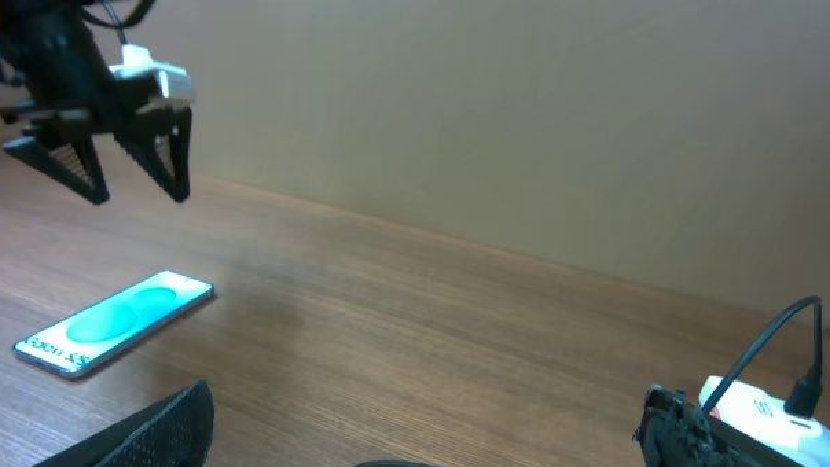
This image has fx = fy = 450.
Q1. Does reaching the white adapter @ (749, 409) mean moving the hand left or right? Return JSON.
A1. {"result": "right"}

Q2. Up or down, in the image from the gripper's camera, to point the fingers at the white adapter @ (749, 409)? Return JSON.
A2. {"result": "down"}

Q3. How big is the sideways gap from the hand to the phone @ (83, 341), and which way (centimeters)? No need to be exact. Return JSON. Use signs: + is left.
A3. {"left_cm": 28}

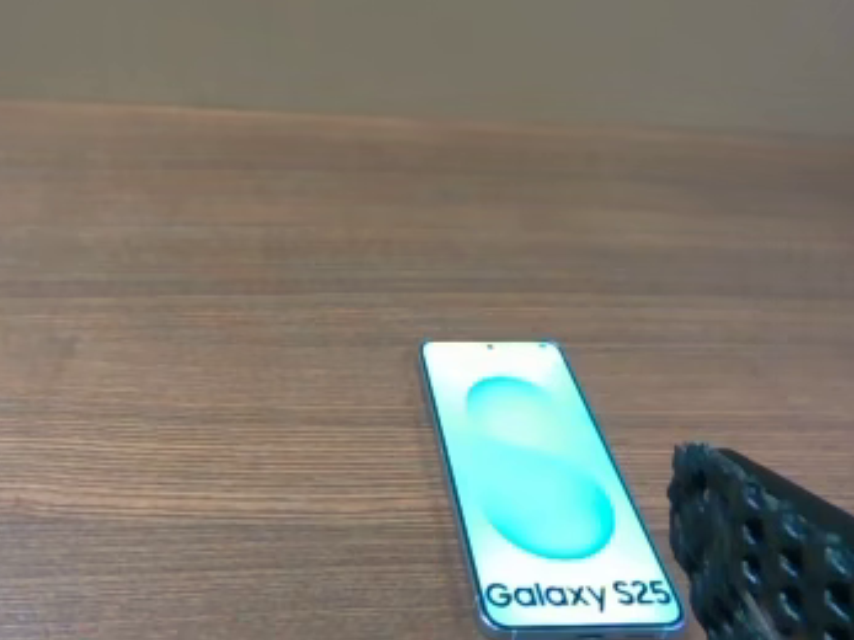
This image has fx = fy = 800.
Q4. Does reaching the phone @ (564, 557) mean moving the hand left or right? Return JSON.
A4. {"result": "right"}

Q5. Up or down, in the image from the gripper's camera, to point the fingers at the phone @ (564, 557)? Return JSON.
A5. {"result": "down"}

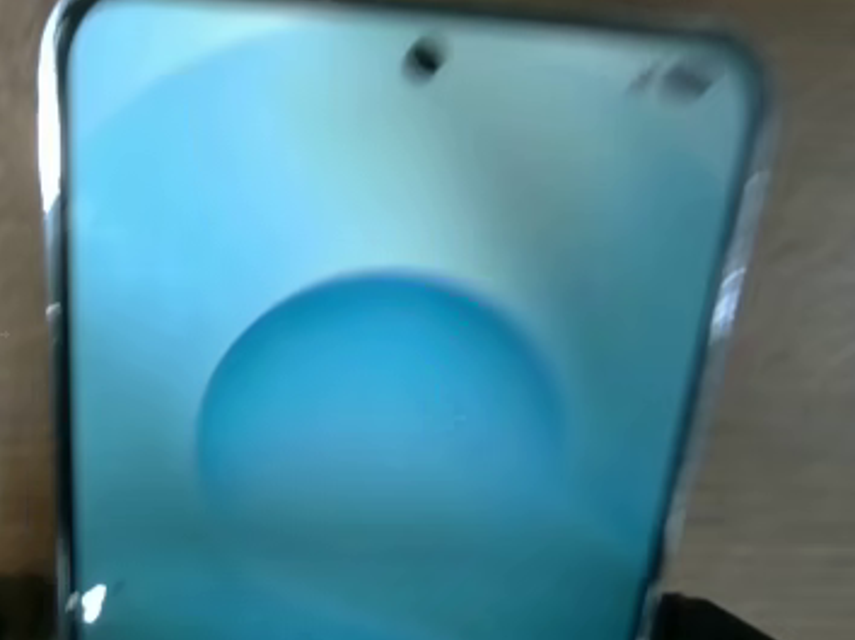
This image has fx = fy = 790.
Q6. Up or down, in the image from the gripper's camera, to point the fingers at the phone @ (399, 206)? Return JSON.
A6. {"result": "up"}

